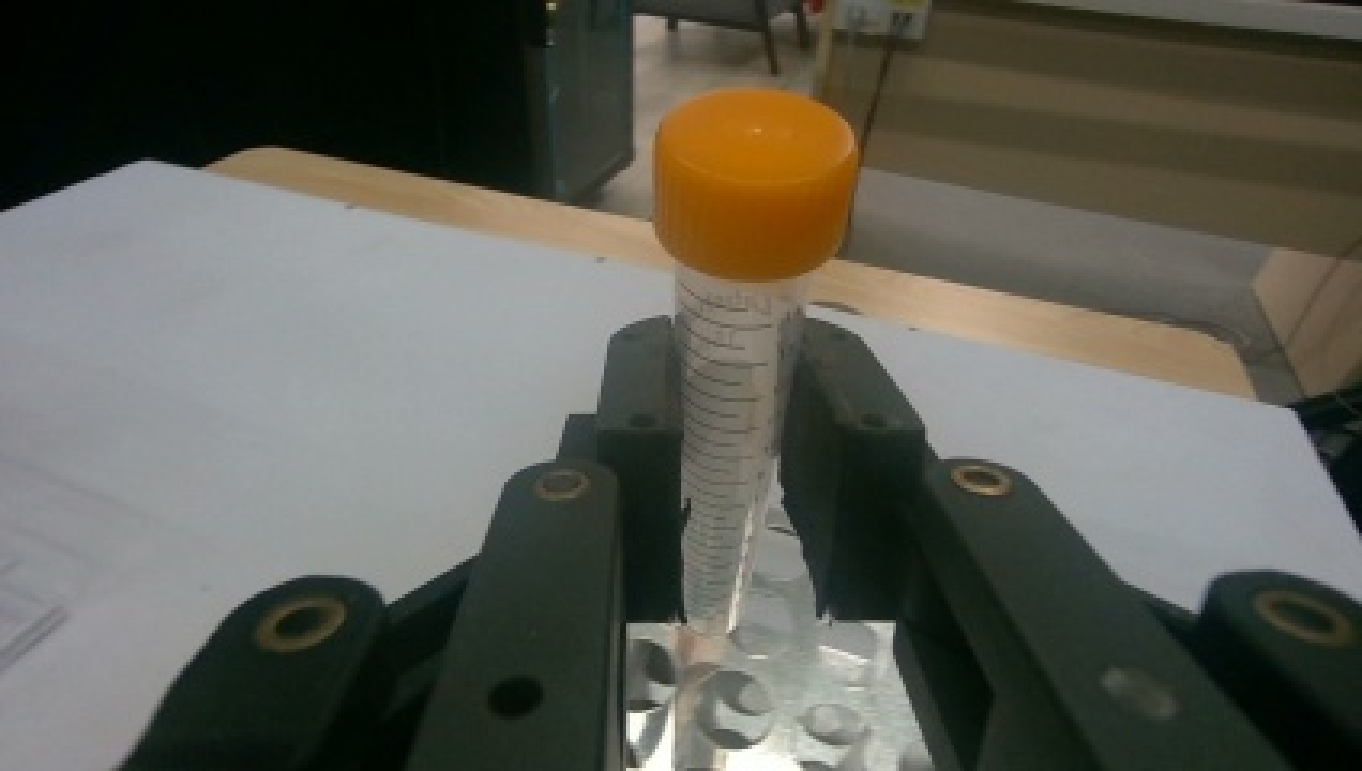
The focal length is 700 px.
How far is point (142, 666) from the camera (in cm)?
23.5
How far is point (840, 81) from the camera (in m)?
1.397
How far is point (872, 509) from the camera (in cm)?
7.9
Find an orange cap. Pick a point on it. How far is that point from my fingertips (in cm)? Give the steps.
Where the fingertips would meet: at (735, 425), depth ≈ 11.2 cm
Orange cap: at (753, 152), depth ≈ 6.7 cm
Forward = object depth − fingertip depth = 6.7 − 11.2 = -4.5 cm
Right of the fingertips ≈ -0.2 cm
Down from the fingertips ≈ -2.9 cm
Straight-line distance = √(forward² + right² + down²) = √((-4.5)² + (-0.2)² + (-2.9)²) = 5.4 cm
